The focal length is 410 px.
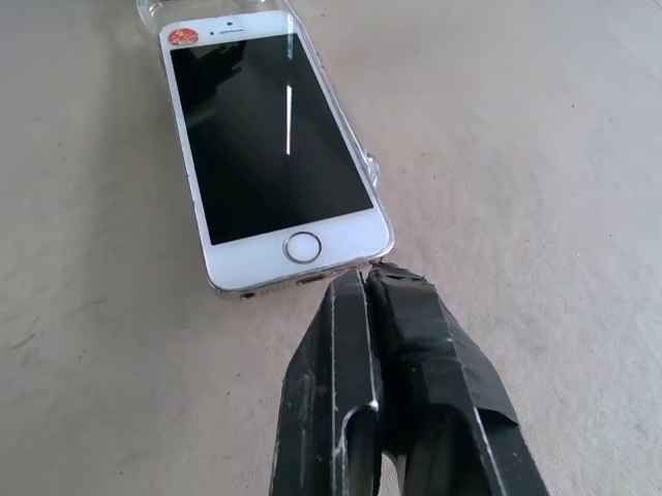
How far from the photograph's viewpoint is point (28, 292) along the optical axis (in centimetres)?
13.1

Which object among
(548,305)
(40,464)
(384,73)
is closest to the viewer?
(40,464)

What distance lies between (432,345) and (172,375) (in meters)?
0.090

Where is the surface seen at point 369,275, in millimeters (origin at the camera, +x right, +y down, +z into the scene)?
(9, 6, 86)

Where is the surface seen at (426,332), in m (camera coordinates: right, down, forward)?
(0.016, 0.014, 0.065)

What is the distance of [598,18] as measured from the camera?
0.662 ft

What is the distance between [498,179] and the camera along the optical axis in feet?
0.522

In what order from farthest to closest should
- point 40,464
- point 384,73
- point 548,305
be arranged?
point 384,73 → point 548,305 → point 40,464

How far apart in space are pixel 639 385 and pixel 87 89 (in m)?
0.229

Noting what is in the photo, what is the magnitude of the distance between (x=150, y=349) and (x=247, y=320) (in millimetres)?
31

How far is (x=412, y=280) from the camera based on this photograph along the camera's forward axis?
0.080 metres

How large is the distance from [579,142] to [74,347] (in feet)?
0.666

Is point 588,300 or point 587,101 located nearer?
point 588,300

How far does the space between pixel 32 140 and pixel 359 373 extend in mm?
162

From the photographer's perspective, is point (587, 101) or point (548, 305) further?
point (587, 101)

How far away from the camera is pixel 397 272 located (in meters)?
0.086

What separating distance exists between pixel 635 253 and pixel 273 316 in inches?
5.25

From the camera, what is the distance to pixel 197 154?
0.458 ft

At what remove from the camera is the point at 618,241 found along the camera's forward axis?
150mm

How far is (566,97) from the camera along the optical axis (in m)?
0.178

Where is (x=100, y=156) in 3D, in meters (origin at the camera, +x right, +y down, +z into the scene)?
(-0.085, -0.034, 0.153)

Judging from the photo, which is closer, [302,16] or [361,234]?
[361,234]

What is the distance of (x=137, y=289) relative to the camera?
0.133 metres
